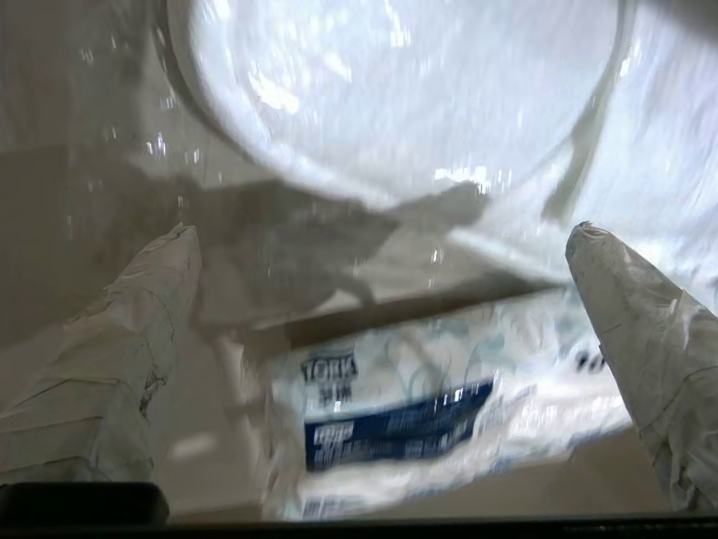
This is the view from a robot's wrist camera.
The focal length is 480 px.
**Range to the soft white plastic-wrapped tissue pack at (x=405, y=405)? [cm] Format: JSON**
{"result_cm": 16.7}

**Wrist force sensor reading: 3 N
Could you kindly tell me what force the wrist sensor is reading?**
The wrist force sensor is reading 3 N.

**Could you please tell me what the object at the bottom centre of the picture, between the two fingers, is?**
It is a white and blue plastic-wrapped pack of tissues.

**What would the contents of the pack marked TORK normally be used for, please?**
Wiping hands or surfaces

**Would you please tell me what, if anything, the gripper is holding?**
The gripper does not appear to be holding anything, as its fingers are open.

